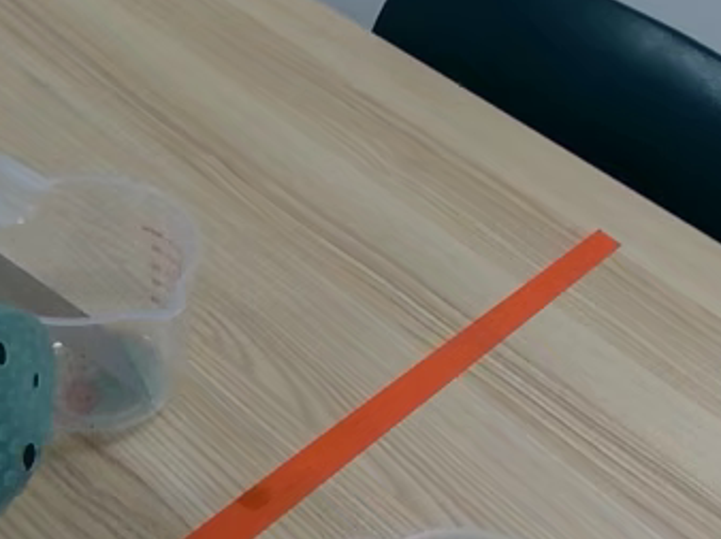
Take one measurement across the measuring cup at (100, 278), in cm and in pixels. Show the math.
Actual size ≈ 11.0 cm
Opposite edges: (48, 178), (164, 401)
Size in pixels = √((164 − 48)² + (401 − 178)²) = 251 px
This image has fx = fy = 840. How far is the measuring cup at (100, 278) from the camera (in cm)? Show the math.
Depth = focal length × actual size ÷ size in pixels = 840 × 11.0 ÷ 251 = 36.8 cm
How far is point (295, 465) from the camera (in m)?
0.392
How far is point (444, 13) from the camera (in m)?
0.691
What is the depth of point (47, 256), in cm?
38.1
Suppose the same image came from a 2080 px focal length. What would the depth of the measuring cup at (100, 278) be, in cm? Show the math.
Depth = focal length × actual size ÷ size in pixels = 2080 × 11.0 ÷ 251 = 91.2 cm
